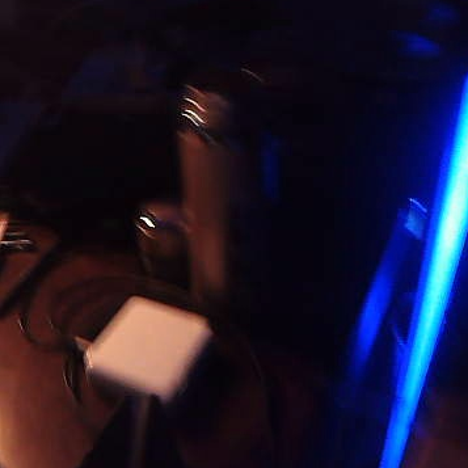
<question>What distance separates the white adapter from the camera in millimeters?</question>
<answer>The depth is 474 mm.</answer>
